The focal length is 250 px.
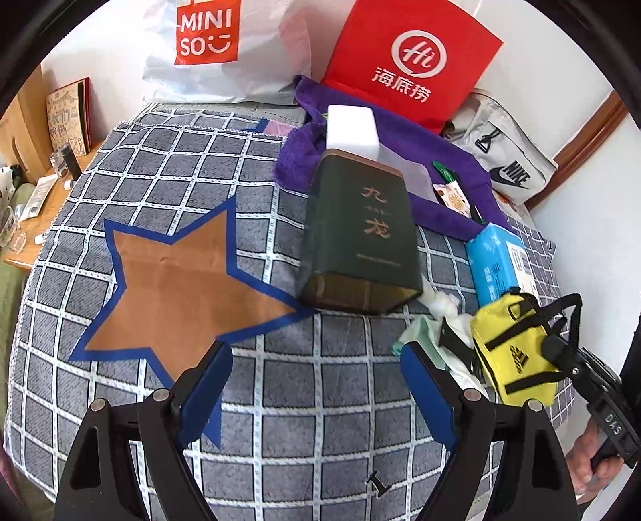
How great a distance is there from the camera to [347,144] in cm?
20.4

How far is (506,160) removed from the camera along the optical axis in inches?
13.42

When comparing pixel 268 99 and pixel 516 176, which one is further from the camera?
pixel 516 176

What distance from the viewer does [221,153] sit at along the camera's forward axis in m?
0.227

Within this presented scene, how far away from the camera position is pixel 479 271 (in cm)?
25.5

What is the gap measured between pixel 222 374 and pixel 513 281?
0.283m

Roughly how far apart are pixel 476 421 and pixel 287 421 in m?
0.129

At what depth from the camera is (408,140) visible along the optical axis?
0.343 m

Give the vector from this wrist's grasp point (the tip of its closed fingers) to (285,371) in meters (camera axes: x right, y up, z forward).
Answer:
(-0.021, -0.030, 0.034)

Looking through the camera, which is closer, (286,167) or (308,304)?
(308,304)

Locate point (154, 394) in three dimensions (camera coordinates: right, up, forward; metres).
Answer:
(-0.055, -0.039, 0.064)

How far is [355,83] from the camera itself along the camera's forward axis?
29.0 centimetres

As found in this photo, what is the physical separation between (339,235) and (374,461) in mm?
173

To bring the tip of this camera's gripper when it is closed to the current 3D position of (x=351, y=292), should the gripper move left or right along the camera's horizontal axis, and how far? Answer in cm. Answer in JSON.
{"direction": "right", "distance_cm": 2.3}

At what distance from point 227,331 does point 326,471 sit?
0.127 metres

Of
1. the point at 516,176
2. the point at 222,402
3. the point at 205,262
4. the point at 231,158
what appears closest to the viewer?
the point at 222,402

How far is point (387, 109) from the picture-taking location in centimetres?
32.2

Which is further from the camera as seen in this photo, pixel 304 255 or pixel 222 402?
pixel 304 255

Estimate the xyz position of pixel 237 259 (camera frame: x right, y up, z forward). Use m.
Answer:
(-0.062, 0.015, 0.187)

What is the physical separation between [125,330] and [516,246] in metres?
0.411

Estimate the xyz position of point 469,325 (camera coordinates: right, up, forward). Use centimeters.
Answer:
(15.1, -4.6, 20.8)

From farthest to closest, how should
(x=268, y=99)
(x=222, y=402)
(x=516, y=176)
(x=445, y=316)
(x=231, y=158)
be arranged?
(x=516, y=176)
(x=268, y=99)
(x=231, y=158)
(x=445, y=316)
(x=222, y=402)

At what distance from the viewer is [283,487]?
0.417 ft

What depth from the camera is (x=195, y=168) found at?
0.210 m

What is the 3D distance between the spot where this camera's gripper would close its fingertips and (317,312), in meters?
0.061

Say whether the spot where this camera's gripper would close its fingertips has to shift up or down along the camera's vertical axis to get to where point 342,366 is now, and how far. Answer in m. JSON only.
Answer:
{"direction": "down", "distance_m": 0.032}

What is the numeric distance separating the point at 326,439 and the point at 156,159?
0.305 m
